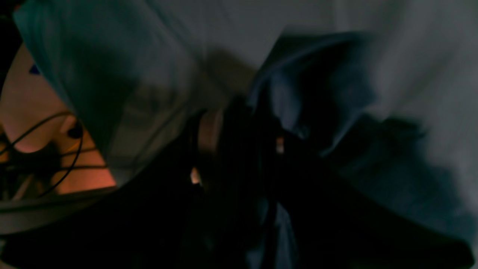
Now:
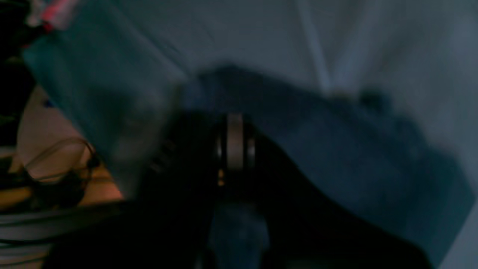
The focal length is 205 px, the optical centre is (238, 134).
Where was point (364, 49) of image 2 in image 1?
[388, 77]
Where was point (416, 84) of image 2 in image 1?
[434, 120]
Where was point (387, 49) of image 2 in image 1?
[411, 80]
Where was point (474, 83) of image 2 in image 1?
out of view
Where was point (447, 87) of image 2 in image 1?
[463, 128]
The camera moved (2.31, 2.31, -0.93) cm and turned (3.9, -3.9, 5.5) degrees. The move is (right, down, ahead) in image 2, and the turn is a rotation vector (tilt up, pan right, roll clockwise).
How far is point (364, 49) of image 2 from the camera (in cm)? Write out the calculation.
Match in image 1: (388, 77)
Lens distortion: small
Without the rotation = (388, 77) rotated by (-3.9, 3.9, -5.5) degrees = (401, 74)
Parallax in x = 401 − 364 = 37 px
Pixels from centre = 401 − 238 = 163 px
Depth = (focal length × move right − pixels from centre × move ahead) / parallax = (205 × 2.31 − 163 × (-0.93)) / 37 = (473.55 − (-151.59)) / 37 = 625.14 / 37 = 16.9 cm
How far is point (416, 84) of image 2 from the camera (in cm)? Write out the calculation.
Match in image 1: (434, 120)
Lens distortion: small
Without the rotation = (434, 120) rotated by (-3.9, 3.9, -5.5) degrees = (460, 113)
Parallax in x = 460 − 416 = 44 px
Pixels from centre = 460 − 238 = 222 px
Depth = (focal length × move right − pixels from centre × move ahead) / parallax = (205 × 2.31 − 222 × (-0.93)) / 44 = (473.55 − (-206.46)) / 44 = 680.01 / 44 = 15.5 cm
